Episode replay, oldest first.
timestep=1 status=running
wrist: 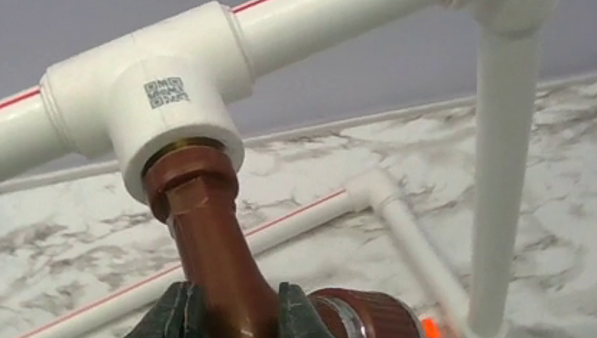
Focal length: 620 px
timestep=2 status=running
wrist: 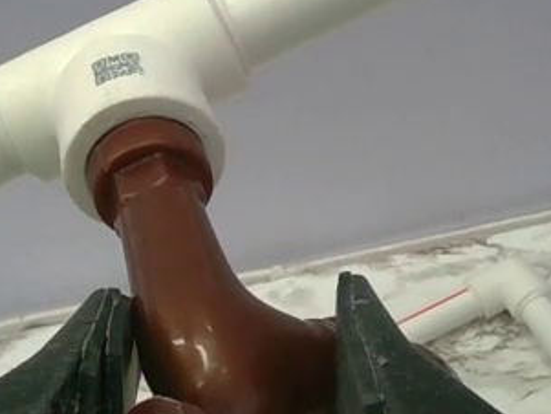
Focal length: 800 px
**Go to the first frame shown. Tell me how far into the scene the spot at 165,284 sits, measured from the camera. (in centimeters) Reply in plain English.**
From where the picture was taken, the spot at 165,284 is about 60.1 cm away.

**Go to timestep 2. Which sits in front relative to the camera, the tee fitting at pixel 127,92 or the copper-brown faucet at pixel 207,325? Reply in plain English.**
Between the tee fitting at pixel 127,92 and the copper-brown faucet at pixel 207,325, the one that comes first in depth is the copper-brown faucet.

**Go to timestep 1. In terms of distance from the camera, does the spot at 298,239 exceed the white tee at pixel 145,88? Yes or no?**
Yes

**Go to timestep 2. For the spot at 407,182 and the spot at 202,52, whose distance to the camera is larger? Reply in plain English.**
Between the spot at 407,182 and the spot at 202,52, the one lying at greater depth is the spot at 407,182.

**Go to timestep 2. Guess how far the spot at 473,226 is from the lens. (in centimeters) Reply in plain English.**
The distance between the lens and the spot at 473,226 is 65.8 cm.

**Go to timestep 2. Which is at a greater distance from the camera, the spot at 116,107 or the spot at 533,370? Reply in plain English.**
Comparing the spot at 533,370 and the spot at 116,107, the more distant object is the spot at 533,370.

